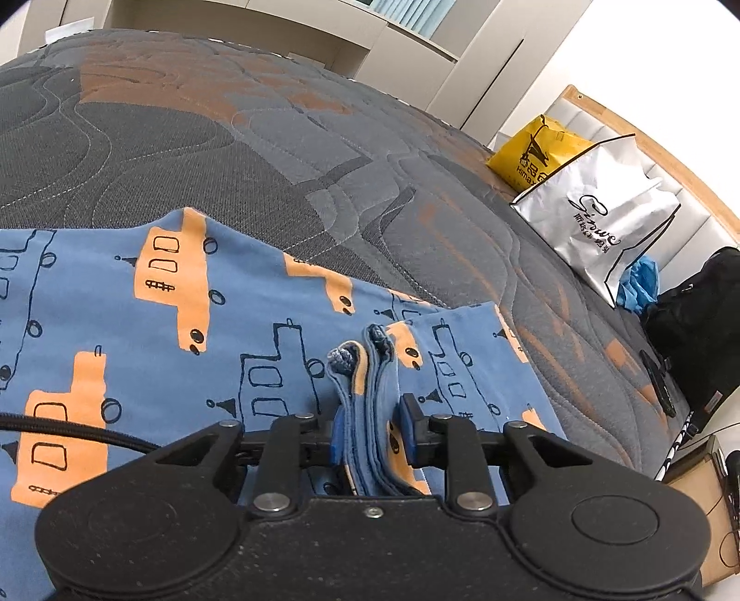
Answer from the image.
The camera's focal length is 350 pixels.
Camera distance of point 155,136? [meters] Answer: 0.264 m
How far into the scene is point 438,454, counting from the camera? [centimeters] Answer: 10.0 cm
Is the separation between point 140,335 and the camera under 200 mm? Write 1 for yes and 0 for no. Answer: 1
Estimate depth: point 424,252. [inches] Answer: 13.7 in
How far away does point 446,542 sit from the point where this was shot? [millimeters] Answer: 52 mm
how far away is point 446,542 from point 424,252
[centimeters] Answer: 31.7 cm
